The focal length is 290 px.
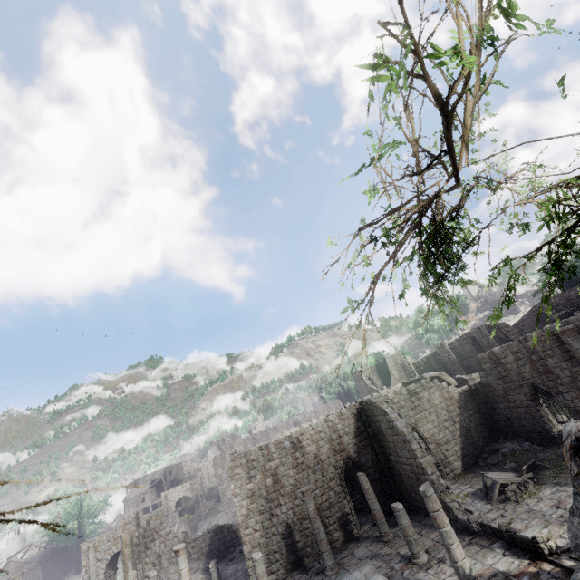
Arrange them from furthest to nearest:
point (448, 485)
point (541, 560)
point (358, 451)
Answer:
point (358, 451) > point (448, 485) > point (541, 560)

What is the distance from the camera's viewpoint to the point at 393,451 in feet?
61.2

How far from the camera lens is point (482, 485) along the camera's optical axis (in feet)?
58.6

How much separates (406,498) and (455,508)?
482cm

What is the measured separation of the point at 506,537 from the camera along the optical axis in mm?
11664

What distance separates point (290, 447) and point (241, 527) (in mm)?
5230

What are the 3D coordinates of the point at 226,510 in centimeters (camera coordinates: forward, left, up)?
(5472, 1206, -4164)

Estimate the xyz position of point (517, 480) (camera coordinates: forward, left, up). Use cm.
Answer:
(1573, -1236, -1035)

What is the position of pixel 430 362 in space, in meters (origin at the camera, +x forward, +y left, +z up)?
(34.06, -16.55, -8.46)

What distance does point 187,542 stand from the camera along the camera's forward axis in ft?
79.6

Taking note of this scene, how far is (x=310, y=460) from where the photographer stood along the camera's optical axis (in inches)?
784

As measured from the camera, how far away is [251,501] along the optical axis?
59.2 feet

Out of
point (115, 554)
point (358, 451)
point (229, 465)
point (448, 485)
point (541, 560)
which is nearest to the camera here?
point (541, 560)

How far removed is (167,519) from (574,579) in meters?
71.9

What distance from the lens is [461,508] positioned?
14.4m

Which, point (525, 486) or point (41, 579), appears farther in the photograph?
point (41, 579)

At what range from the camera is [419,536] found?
49.9 ft

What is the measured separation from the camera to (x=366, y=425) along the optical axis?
21156 mm

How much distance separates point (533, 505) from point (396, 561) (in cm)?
706

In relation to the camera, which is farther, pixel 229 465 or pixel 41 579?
pixel 41 579

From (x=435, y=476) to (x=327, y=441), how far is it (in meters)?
7.20

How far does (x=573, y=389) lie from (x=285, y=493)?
18.4m

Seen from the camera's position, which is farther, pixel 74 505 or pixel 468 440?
pixel 74 505
